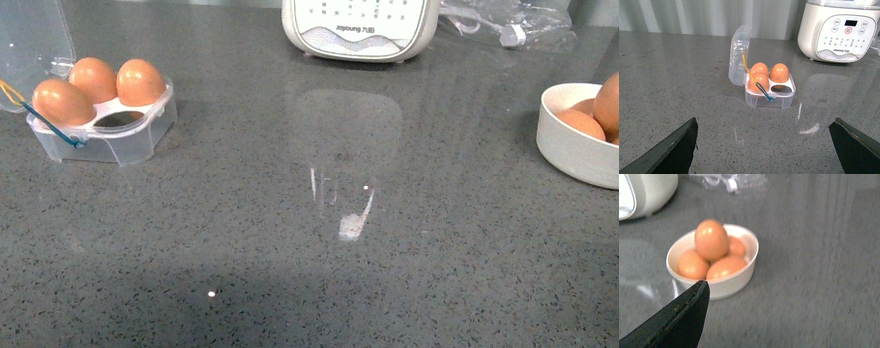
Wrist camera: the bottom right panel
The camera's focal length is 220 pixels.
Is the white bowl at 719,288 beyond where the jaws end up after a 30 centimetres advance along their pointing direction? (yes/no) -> no
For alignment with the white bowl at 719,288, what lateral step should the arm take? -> In the left-right direction, the white bowl at 719,288 is displaced from the claw by 7.8 centimetres to the left.
